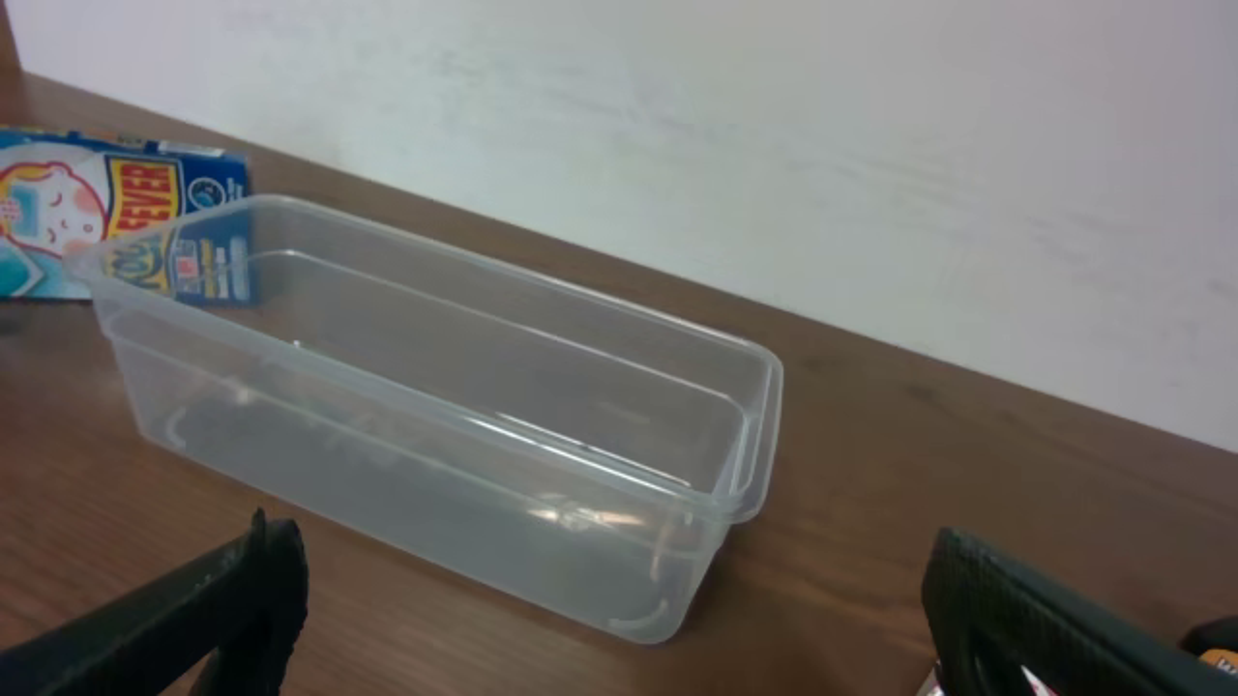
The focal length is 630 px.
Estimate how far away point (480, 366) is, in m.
0.377
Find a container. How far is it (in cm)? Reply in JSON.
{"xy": [411, 364], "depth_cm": 39.1}
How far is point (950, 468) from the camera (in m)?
0.436
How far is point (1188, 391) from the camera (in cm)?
51.8
